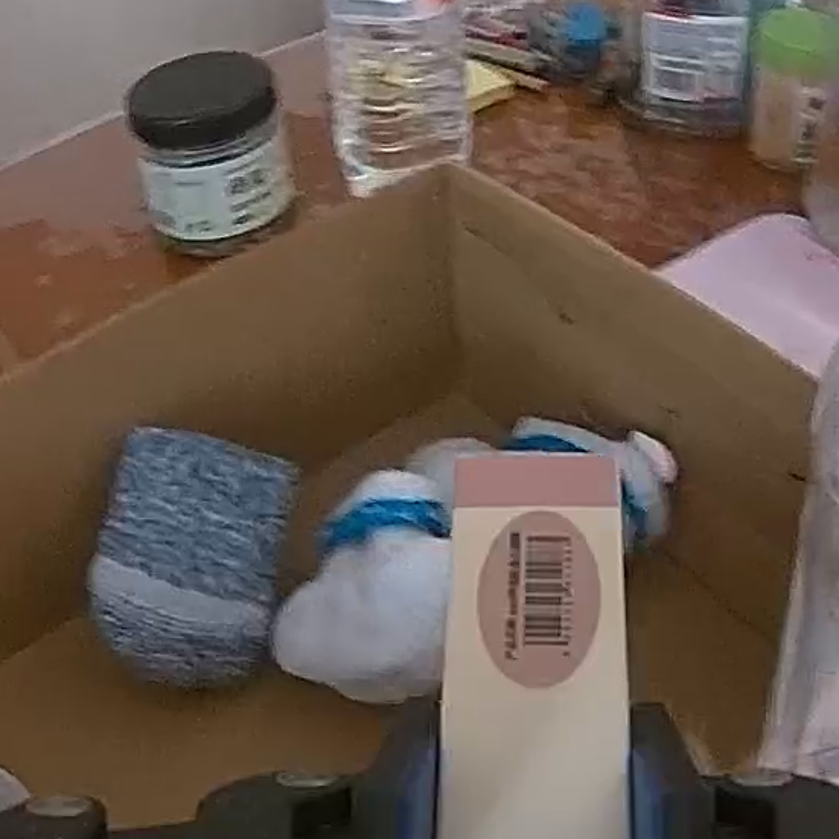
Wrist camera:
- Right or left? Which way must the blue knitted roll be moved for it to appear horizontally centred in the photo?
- Right.
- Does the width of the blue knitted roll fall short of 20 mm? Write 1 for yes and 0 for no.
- 0
